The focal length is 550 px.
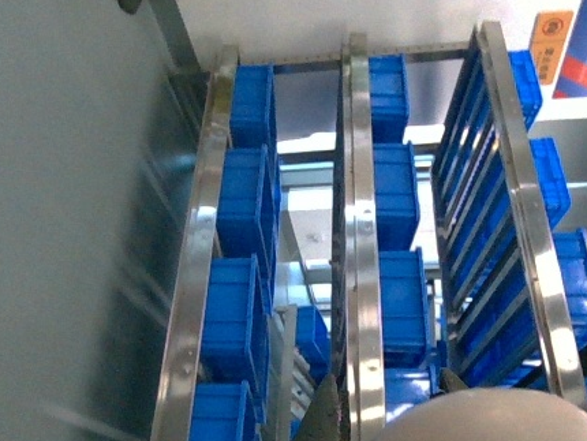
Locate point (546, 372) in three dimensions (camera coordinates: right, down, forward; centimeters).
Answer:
(70.1, 41.9, 144.7)

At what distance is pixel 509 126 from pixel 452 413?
81.77 inches

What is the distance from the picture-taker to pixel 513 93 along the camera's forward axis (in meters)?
2.071

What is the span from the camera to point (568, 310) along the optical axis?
1543 mm

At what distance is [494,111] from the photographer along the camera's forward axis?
6.777 ft

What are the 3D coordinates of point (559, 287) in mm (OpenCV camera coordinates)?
(798, 200, 1587)

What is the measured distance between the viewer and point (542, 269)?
5.339 ft

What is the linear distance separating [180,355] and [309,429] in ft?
5.382

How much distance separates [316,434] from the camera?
0.091 metres

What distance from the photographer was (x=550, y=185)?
1962mm

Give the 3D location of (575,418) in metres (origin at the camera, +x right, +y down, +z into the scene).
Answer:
(0.046, 0.032, 0.084)

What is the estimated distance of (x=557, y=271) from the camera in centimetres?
161.9

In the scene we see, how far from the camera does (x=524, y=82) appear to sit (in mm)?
2263

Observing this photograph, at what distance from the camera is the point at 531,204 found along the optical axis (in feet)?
5.816
